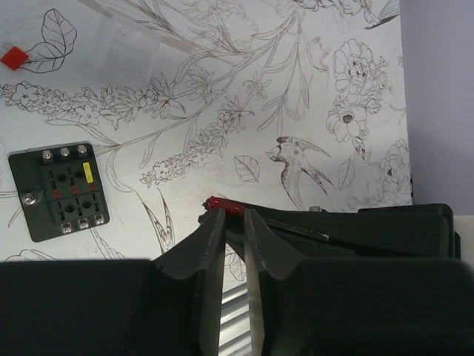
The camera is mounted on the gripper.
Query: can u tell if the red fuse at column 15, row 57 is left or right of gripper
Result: left
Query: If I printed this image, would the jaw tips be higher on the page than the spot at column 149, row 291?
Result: yes
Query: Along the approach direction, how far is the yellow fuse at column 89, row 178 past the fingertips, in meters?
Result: 0.092
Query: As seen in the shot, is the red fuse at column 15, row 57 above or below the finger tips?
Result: above
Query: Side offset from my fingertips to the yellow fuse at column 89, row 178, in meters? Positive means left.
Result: 0.132
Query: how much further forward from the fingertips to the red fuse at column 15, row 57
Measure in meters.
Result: 0.168
